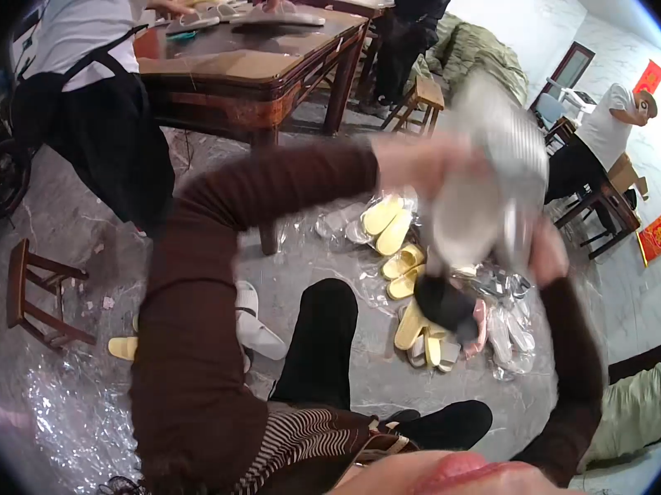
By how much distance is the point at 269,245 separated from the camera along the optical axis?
41.75 inches

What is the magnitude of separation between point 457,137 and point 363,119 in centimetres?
176.8

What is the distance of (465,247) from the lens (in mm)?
248

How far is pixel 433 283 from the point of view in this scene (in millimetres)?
411

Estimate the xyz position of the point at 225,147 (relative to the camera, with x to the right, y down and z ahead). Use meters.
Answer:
(-0.722, -0.681, 1.539)

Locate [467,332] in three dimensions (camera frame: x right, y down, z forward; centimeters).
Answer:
(28.8, 17.9, 46.0)

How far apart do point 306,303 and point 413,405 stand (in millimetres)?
732

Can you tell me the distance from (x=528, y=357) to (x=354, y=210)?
122.8cm

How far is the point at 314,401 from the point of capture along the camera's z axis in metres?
0.438

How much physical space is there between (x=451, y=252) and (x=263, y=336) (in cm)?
77.8

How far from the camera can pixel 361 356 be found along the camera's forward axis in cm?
95.2

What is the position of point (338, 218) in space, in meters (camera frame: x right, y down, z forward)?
(0.038, -0.132, 1.155)

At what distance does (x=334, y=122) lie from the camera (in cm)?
149.0

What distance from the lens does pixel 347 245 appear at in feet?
3.756

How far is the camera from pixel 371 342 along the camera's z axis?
1.000 meters

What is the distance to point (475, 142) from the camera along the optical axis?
241 millimetres
